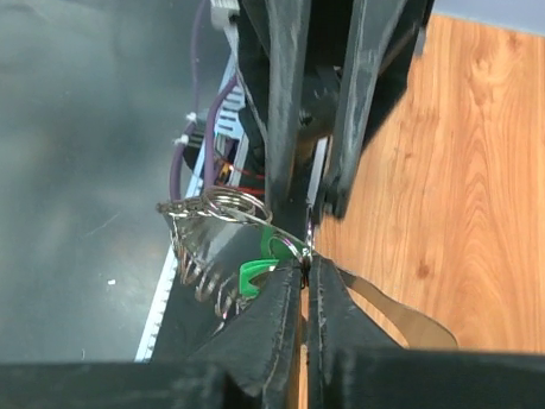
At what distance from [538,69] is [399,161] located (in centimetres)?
23.1

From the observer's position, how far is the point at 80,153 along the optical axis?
1.759ft

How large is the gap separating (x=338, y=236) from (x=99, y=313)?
237mm

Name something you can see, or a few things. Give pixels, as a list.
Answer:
- keyring (223, 208)
- grey band (399, 318)

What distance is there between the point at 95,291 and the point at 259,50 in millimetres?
365

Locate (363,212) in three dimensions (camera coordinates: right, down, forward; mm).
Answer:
(95, 8, 521)

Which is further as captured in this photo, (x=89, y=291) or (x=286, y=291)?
(x=89, y=291)

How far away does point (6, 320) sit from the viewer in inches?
18.29

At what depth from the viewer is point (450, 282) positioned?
0.493 metres

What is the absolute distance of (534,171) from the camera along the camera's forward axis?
54.7 centimetres

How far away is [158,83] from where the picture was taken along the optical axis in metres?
0.575

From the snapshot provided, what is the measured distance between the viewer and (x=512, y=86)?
59.6 cm

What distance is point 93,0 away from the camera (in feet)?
2.043

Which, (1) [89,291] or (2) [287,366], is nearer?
(2) [287,366]

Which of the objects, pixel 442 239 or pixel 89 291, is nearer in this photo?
pixel 89 291

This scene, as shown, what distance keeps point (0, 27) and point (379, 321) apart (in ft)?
1.745

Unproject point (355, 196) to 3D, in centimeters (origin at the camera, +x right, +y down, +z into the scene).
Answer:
(8.8, -0.8, 52.9)

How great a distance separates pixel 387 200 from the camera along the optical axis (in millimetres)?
528
